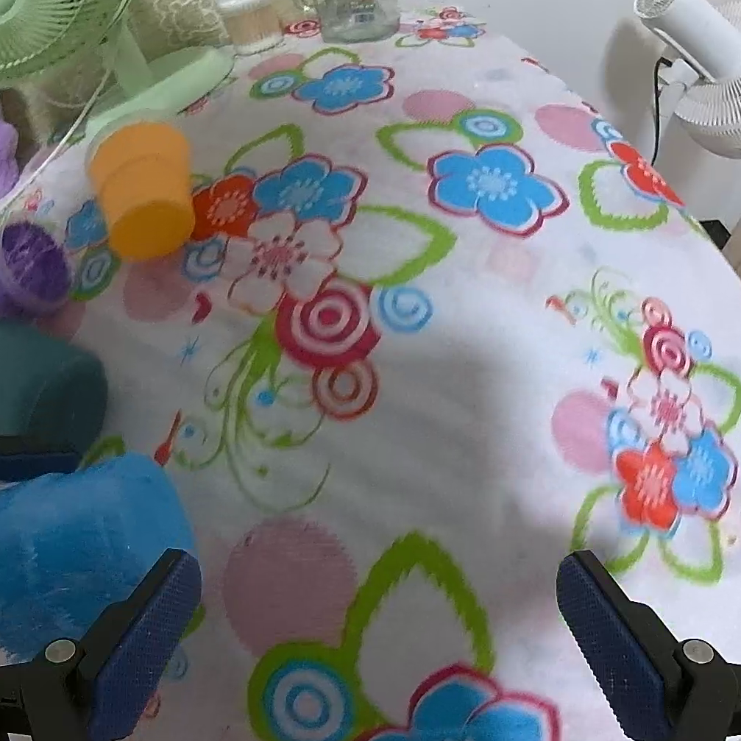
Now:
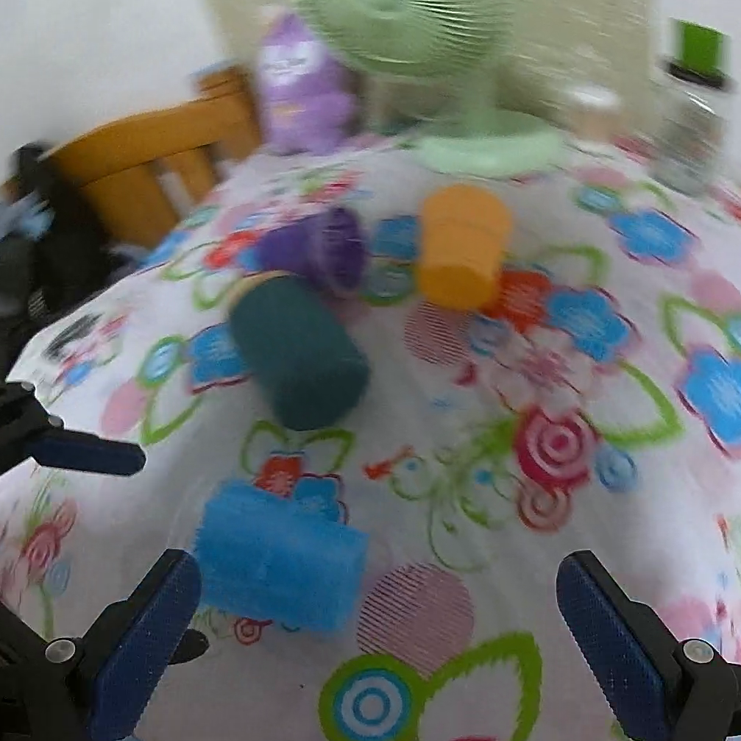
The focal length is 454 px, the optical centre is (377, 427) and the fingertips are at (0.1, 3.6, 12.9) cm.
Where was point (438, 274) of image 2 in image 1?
[123, 227]
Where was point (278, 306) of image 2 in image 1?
out of view
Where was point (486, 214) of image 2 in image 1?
[148, 143]
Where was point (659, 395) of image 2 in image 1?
[415, 217]
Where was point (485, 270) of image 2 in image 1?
[174, 197]
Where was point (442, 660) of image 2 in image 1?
[341, 615]
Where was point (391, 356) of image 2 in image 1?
[121, 337]
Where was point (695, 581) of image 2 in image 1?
[561, 374]
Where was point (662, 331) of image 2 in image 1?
[391, 160]
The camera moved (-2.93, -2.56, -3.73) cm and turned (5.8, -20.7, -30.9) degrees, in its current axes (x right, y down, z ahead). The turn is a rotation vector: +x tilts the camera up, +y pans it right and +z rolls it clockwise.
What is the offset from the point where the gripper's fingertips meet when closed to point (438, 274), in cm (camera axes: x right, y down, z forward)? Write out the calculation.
Same point in image 1: (123, 227)
Lens distortion: too large to triangulate
Depth by eye ≈ 28.6 cm
Right of the camera ≈ 4.0 cm
Down from the camera ≈ -10.1 cm
Offset = (right, down, depth) - fingertips = (4.0, -10.1, 28.6) - (0.1, 3.6, 12.9) = (3.9, -13.7, 15.7) cm
Between the fingers? no
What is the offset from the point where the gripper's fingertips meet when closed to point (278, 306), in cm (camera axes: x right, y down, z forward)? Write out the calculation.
Same point in image 1: out of view, so can't triangulate
Depth by eye ≈ 27.6 cm
Right of the camera ≈ -6.3 cm
Down from the camera ≈ -7.7 cm
Offset = (right, down, depth) - fingertips = (-6.3, -7.7, 27.6) - (0.1, 3.6, 12.9) = (-6.4, -11.3, 14.7) cm
Between the fingers? no
